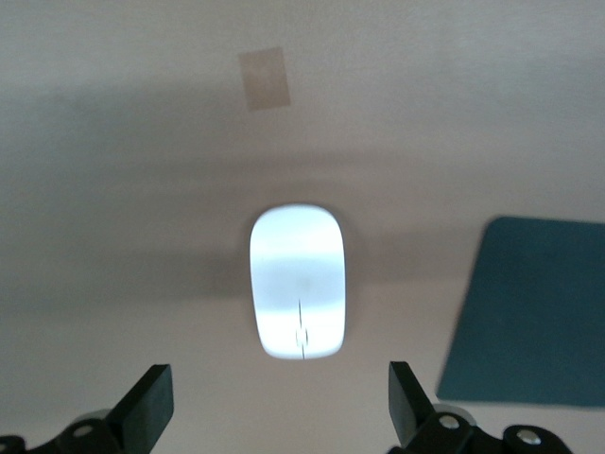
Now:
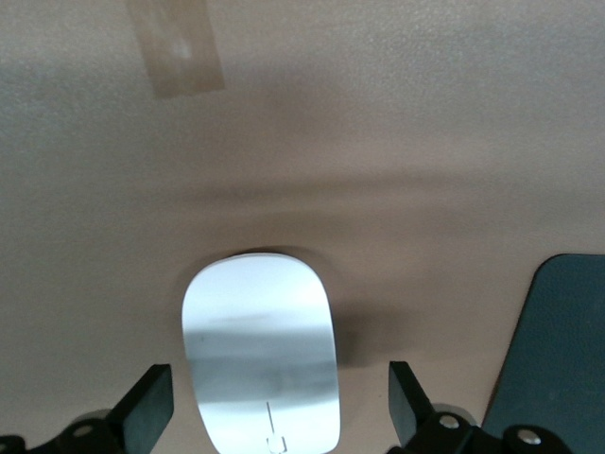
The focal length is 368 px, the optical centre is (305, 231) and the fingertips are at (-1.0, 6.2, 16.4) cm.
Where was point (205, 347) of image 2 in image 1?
[263, 263]
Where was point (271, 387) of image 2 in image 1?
[303, 292]
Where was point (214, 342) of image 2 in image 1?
[269, 261]
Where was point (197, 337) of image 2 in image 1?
[259, 257]
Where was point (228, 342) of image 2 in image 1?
[278, 261]
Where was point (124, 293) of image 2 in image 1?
[210, 230]
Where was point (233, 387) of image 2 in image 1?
[279, 291]
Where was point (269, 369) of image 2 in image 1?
[302, 278]
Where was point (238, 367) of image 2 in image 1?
[283, 278]
